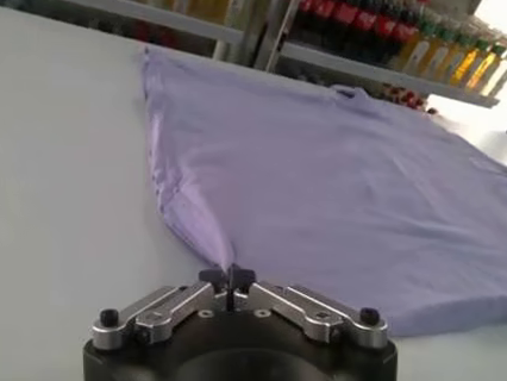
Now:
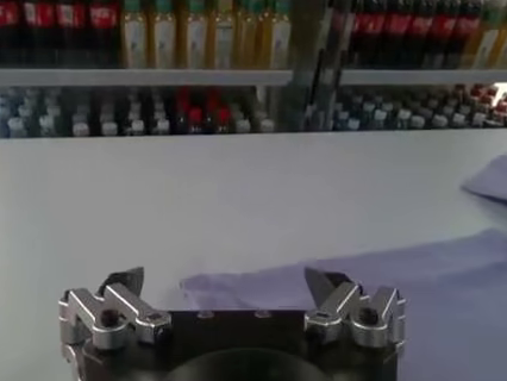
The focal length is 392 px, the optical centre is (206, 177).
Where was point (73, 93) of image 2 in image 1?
[35, 5]
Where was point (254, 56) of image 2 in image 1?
[211, 9]
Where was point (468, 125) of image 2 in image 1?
hidden
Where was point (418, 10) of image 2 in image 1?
[365, 5]
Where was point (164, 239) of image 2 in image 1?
[56, 85]
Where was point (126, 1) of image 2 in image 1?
out of view
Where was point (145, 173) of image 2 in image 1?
[62, 46]
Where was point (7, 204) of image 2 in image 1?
out of view
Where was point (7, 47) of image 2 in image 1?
out of view
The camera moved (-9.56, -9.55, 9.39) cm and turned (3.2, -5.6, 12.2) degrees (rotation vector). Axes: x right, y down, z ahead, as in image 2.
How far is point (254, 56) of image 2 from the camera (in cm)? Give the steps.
Same point in image 1: (211, 9)
Lens distortion: small
Corrected for the turn = (211, 9) rotated by (-3.2, 5.6, -12.2) degrees = (216, 33)
Disparity in x = 216 - 254 = -38 px
Pixels from centre = 216 - 206 = 10 px
Depth = (focal length · move right - pixels from centre · move ahead) / disparity = (392 · (-9.56) - 10 · 9.39) / (-38) = (-3747.52 - 93.9) / (-38) = -3841.42 / (-38) = 101.1 cm
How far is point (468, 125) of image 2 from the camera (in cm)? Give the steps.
Same point in image 1: hidden, so can't triangulate
Depth by eye ≈ 122.4 cm
